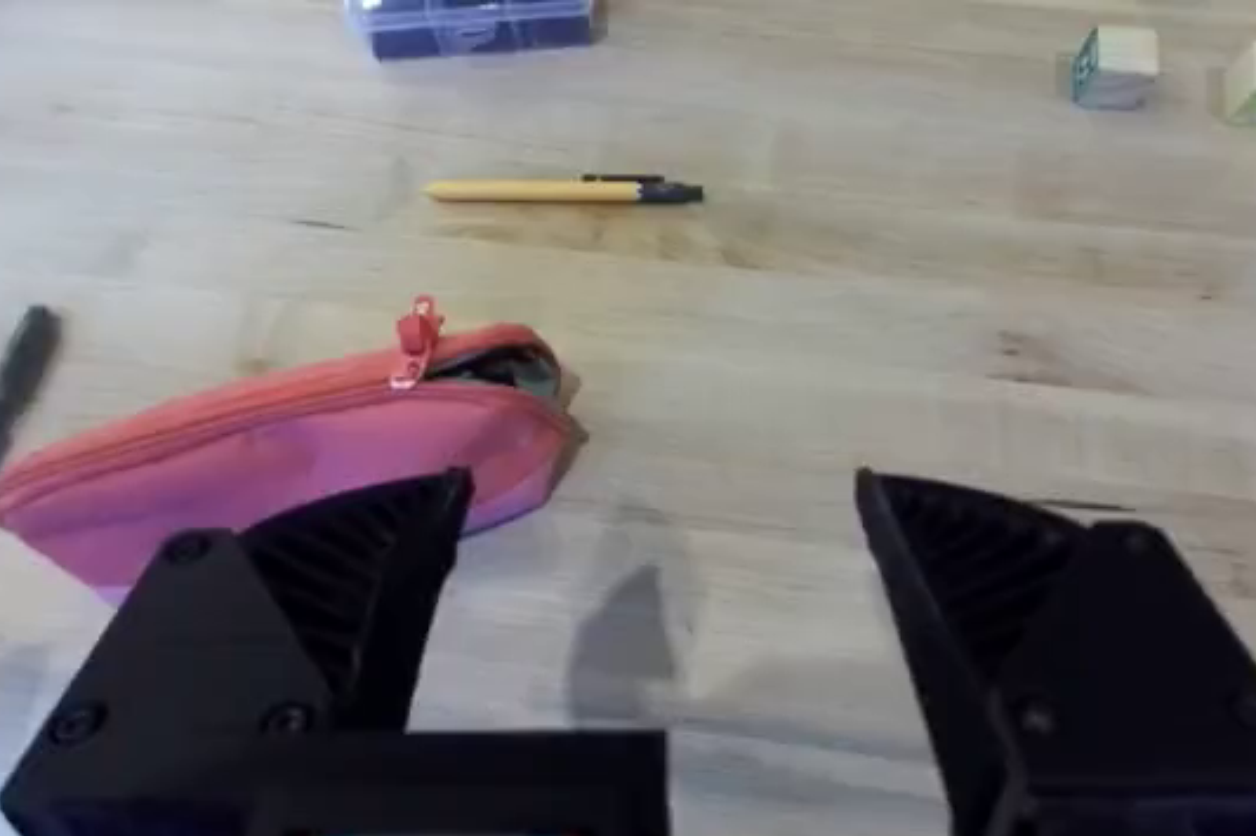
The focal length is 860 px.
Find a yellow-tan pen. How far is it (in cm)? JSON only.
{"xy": [595, 189], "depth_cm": 45.3}
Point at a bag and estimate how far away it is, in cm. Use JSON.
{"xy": [302, 434], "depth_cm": 34.0}
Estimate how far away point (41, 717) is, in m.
0.391
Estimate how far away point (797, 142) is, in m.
0.466
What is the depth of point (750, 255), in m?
0.447
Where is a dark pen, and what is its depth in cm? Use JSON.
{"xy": [36, 340], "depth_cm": 44.0}
